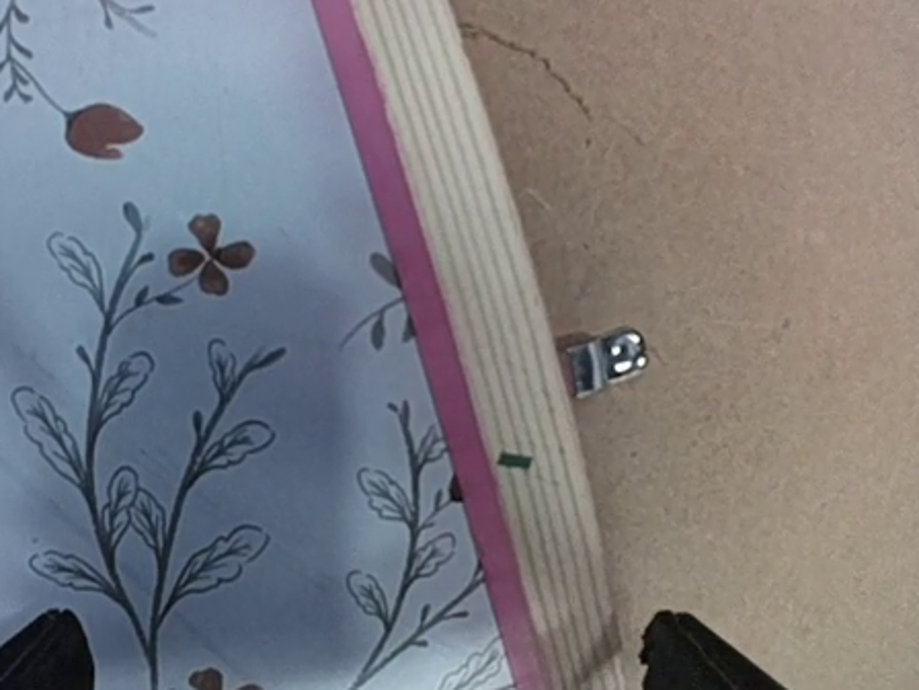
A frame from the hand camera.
gap between jaw tips and the small metal clip?
A) 0.036 m B) 0.059 m
Answer:
B) 0.059 m
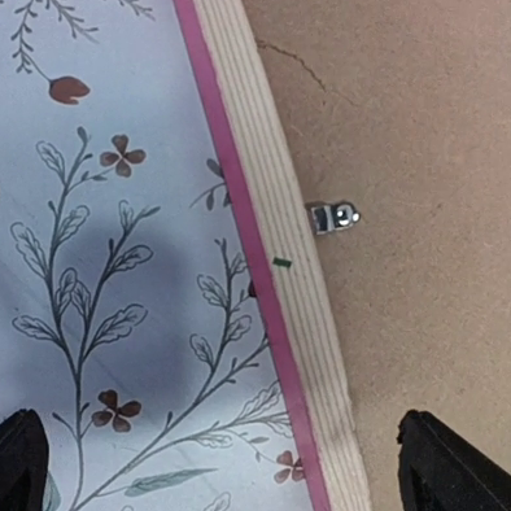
gap between jaw tips and the small metal clip at (337, 217)?
A) 0.070 m B) 0.034 m
Answer:
A) 0.070 m
